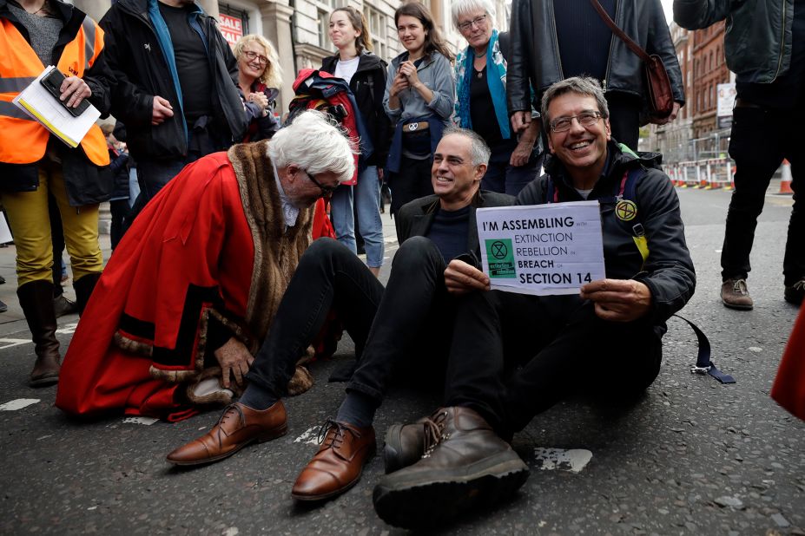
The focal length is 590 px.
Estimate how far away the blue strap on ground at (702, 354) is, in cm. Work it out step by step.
Opposite edges: (676, 314), (722, 384)
Real size ≈ 33.8 cm
Size in the image = √((722 − 676)² + (384 − 314)²) = 84 px
Distance from the camera = focal length × real size / size in the image = 590 × 33.8 / 84 = 237.4 cm
